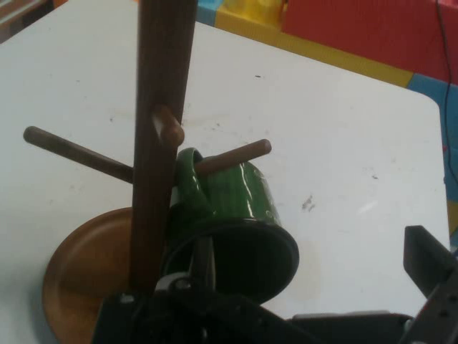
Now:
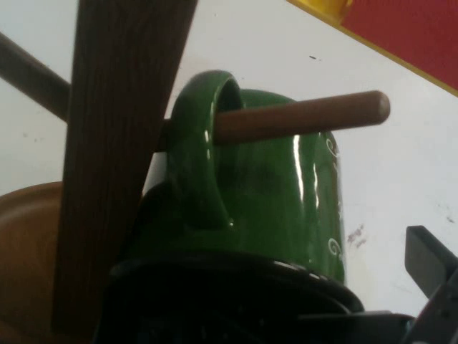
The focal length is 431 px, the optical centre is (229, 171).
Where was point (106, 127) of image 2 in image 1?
[149, 184]
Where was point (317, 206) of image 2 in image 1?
[254, 196]
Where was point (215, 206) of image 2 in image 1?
[204, 207]
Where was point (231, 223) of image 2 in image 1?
[214, 212]
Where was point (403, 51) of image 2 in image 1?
[337, 42]
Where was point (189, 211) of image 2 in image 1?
[193, 212]
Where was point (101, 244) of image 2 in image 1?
[152, 238]
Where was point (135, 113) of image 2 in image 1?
[161, 175]
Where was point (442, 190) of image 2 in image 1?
[368, 157]
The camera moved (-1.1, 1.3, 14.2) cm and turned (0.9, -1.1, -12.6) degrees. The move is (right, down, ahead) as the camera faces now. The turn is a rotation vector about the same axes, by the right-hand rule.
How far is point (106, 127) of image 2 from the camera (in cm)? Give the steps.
Same point in image 1: (149, 184)
Lens distortion: small
With the camera's turn undone = (149, 184) rotated by (-0.9, 1.1, 12.6) degrees = (156, 174)
Shift in x = 156 - 106 = 50 px
Pixels from centre = 156 - 229 = -73 px
Depth = (focal length * move right - pixels from centre * move ahead) / shift = (431 * (-1.1) - (-73) * 14.2) / 50 = (-474.1 - (-1036.6)) / 50 = 562.5 / 50 = 11.2 cm
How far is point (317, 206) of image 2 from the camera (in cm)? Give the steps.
Same point in image 1: (254, 196)
Lens distortion: small
With the camera's turn undone = (254, 196) rotated by (-0.9, 1.1, 12.6) degrees = (255, 209)
Shift in x = 255 - 317 = -62 px
Pixels from centre = 255 - 229 = 26 px
Depth = (focal length * move right - pixels from centre * move ahead) / shift = (431 * (-1.1) - 26 * 14.2) / (-62) = (-474.1 - 369.2) / (-62) = -843.3 / (-62) = 13.6 cm
